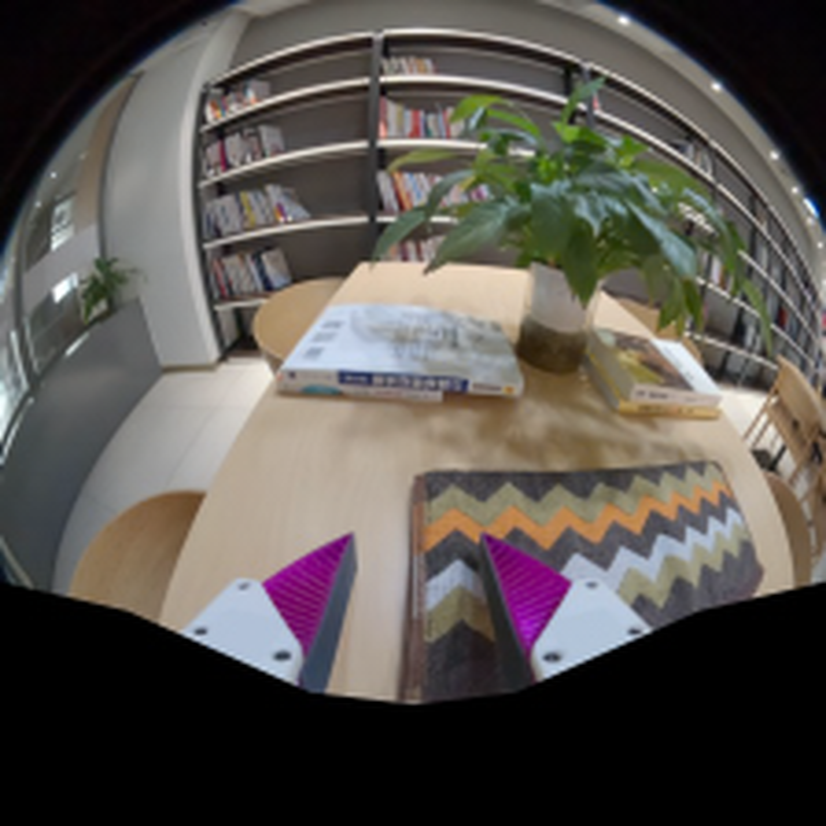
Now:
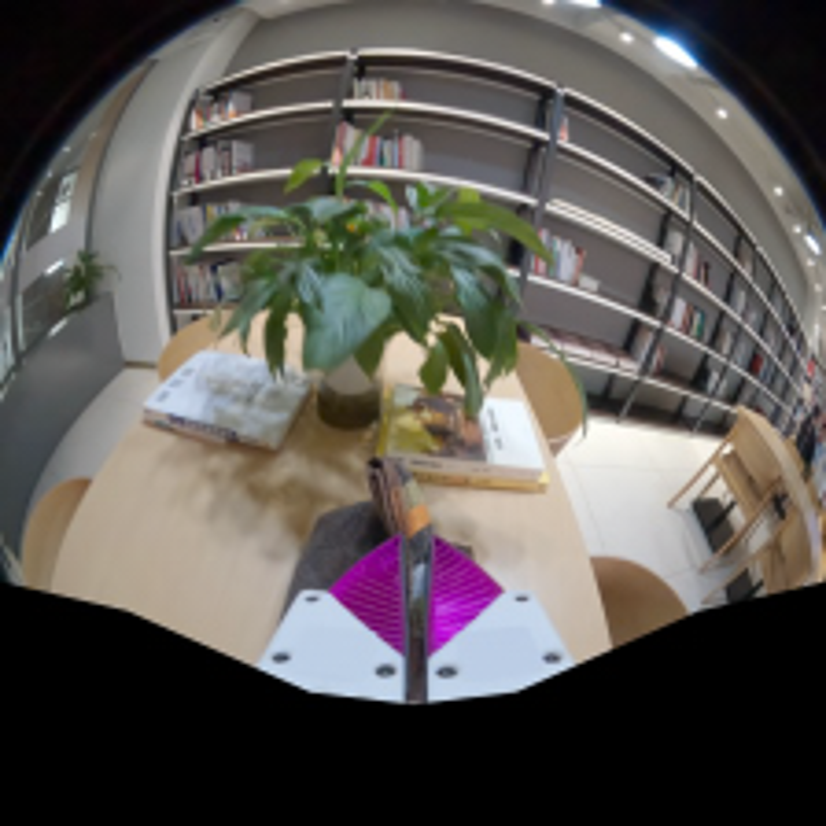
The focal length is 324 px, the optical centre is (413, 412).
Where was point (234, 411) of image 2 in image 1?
[444, 357]
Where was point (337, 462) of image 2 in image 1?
[579, 405]
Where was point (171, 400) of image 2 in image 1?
[330, 355]
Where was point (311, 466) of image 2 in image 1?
[559, 411]
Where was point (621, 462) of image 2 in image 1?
hidden
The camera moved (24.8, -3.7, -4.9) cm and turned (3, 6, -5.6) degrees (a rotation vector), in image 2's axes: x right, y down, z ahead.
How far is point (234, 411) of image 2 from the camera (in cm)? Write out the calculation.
In image 1: (444, 357)
Lens distortion: too large to triangulate
Estimated depth ≈ 39.4 cm
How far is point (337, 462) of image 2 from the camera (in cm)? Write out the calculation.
In image 1: (579, 405)
Lens distortion: too large to triangulate
Estimated depth ≈ 40.0 cm
